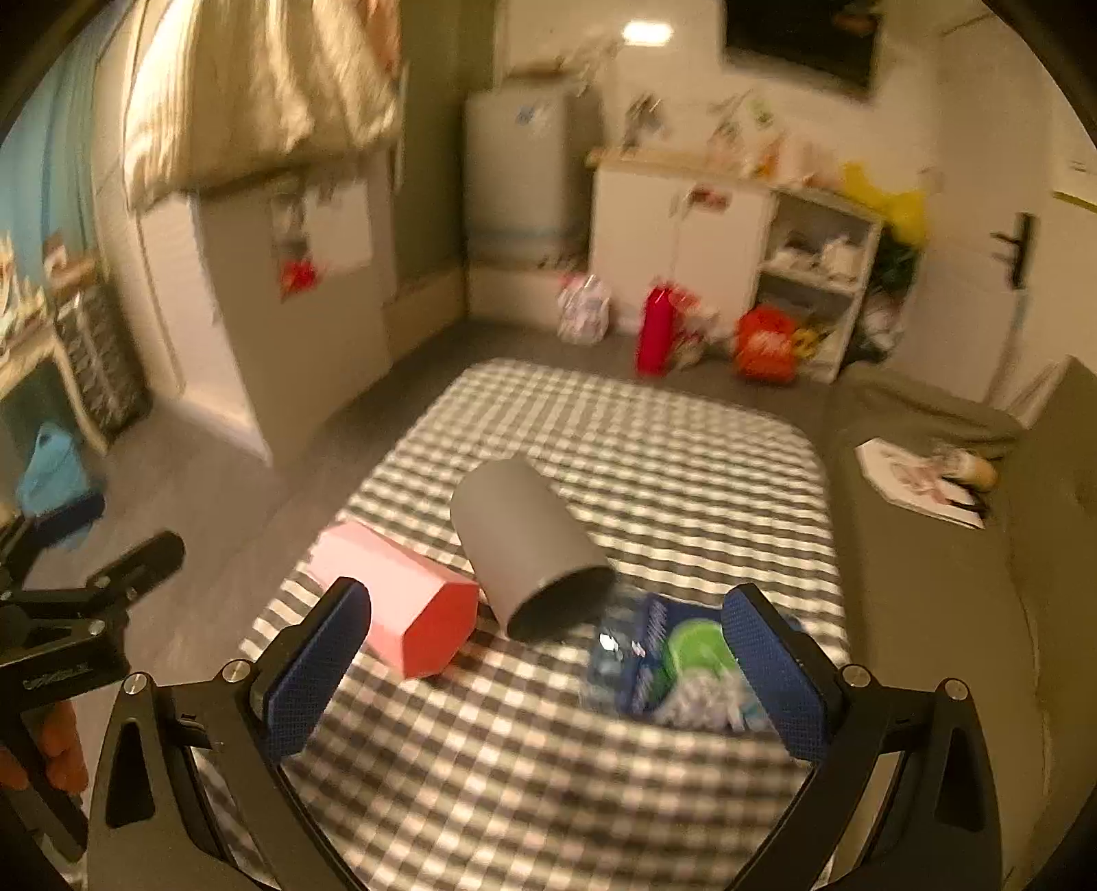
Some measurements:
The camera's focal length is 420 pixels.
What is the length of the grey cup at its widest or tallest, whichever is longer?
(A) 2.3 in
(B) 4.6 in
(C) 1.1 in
B
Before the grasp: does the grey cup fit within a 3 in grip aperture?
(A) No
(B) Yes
B
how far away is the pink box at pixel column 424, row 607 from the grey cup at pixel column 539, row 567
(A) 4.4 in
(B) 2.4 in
B
